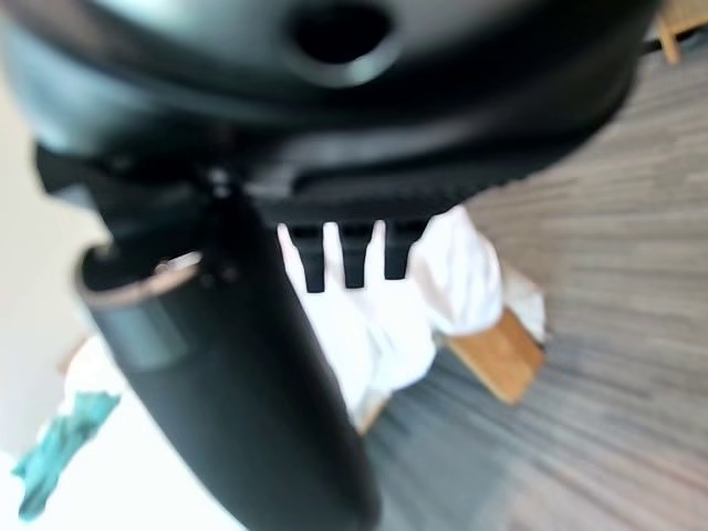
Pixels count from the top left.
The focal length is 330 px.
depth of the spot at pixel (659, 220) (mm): 893
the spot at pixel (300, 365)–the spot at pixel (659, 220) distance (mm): 1186
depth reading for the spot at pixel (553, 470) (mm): 687
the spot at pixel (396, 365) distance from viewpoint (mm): 550
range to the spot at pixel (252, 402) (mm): 61
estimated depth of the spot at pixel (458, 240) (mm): 570
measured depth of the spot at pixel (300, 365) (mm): 66
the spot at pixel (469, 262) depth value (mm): 563
